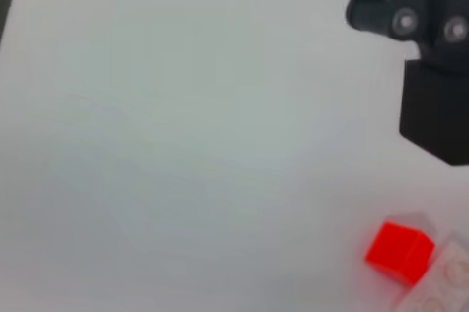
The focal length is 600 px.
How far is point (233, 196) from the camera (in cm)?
21.7
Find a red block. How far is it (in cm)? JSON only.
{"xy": [400, 252], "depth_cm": 19.8}
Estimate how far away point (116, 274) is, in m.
0.213
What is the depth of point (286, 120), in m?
0.222
